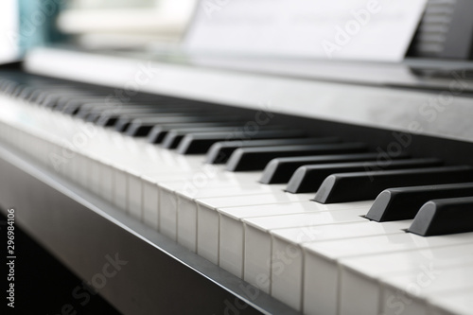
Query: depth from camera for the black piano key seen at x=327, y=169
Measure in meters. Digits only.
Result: 0.515
